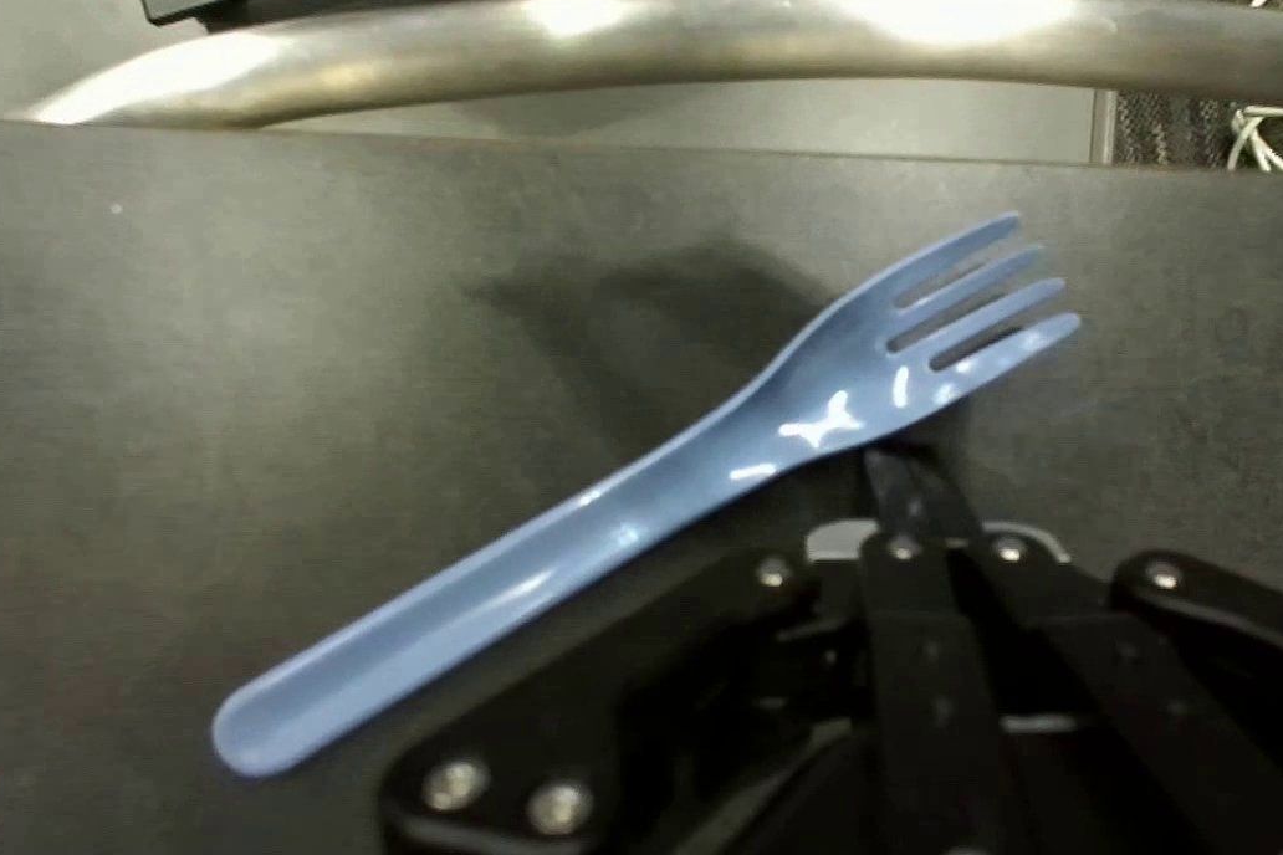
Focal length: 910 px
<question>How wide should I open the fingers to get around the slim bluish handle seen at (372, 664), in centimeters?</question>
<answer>1.6 cm.</answer>
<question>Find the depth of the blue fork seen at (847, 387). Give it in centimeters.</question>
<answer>16.7 cm.</answer>
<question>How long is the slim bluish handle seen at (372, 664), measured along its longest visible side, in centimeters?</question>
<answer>11.9 cm.</answer>
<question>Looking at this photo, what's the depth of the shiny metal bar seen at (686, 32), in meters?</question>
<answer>0.237 m.</answer>
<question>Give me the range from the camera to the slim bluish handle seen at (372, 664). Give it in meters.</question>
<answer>0.171 m.</answer>
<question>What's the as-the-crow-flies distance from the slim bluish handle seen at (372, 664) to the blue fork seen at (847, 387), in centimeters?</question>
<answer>10.3 cm.</answer>
